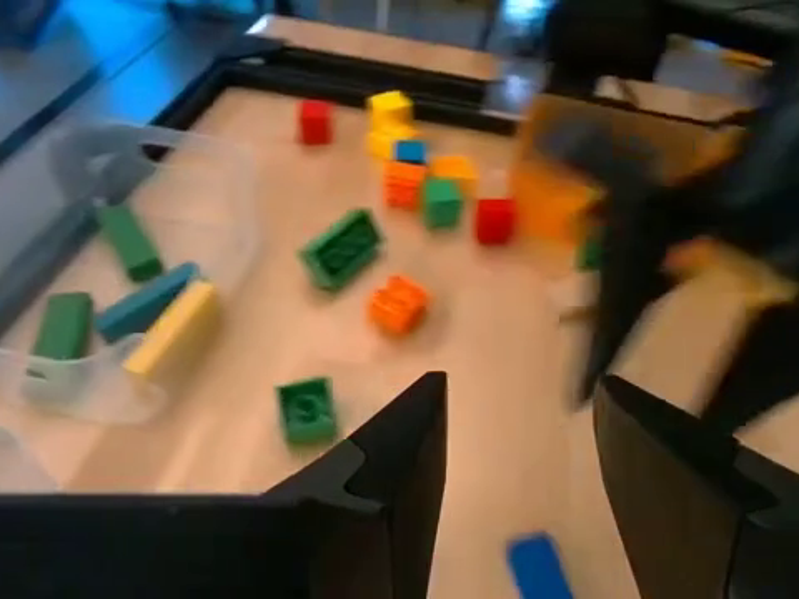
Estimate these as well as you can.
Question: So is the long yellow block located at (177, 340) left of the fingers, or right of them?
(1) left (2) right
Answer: (1) left

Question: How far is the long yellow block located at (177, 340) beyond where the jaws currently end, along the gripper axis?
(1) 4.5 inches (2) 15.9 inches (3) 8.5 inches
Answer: (3) 8.5 inches

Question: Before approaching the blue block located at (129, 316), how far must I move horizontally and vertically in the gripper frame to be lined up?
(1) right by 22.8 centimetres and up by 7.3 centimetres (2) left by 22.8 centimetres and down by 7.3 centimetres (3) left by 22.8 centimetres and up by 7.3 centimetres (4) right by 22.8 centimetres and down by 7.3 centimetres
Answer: (2) left by 22.8 centimetres and down by 7.3 centimetres

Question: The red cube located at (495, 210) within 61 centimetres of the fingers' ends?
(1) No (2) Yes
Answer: (2) Yes

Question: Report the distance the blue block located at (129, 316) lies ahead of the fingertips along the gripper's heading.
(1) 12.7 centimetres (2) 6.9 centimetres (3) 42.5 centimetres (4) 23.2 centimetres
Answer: (4) 23.2 centimetres

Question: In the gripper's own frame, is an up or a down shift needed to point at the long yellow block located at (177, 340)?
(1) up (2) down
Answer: (2) down

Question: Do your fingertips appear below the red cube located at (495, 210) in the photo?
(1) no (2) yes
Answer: (2) yes

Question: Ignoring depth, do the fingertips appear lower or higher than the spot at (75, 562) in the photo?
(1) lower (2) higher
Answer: (2) higher

